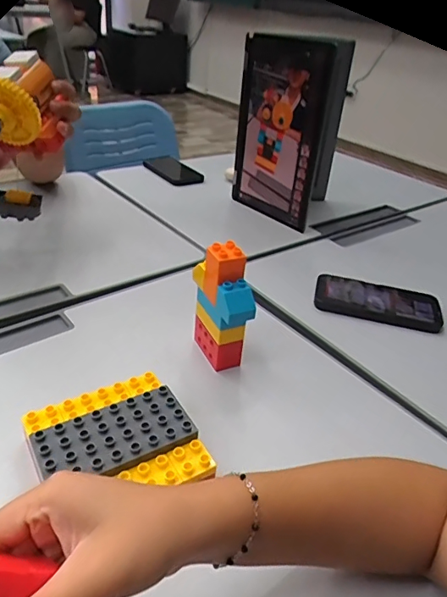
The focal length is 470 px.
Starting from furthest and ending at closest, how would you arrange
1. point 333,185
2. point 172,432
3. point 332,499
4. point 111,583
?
point 333,185 > point 172,432 > point 332,499 > point 111,583

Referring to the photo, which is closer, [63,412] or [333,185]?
[63,412]

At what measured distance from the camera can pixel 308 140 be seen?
77.9 cm

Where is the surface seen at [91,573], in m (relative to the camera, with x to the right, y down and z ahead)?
(-0.061, 0.126, 0.221)

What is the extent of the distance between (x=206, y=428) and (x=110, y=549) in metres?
0.242

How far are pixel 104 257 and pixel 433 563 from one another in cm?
57.4

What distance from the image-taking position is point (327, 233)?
2.850ft

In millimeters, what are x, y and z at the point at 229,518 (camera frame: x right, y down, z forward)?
(3, 121, 262)

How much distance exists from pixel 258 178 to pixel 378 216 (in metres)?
0.231

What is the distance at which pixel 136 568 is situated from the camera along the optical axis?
0.228 meters

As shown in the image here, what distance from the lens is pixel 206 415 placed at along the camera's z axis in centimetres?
47.7

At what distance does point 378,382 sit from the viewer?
0.528 m

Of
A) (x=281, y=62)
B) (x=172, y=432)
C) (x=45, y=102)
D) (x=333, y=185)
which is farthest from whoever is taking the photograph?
(x=333, y=185)

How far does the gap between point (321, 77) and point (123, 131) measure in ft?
2.814

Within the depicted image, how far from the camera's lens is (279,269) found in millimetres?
692

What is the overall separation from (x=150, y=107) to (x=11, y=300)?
3.301 feet

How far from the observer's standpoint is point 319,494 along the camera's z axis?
30.1 centimetres

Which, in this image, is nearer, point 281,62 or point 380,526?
point 380,526

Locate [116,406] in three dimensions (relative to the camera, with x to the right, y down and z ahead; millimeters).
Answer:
(-96, 96, 427)

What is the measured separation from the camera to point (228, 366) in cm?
54.1

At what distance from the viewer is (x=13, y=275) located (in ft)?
2.159

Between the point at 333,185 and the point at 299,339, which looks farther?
the point at 333,185

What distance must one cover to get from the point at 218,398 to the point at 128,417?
0.361 ft
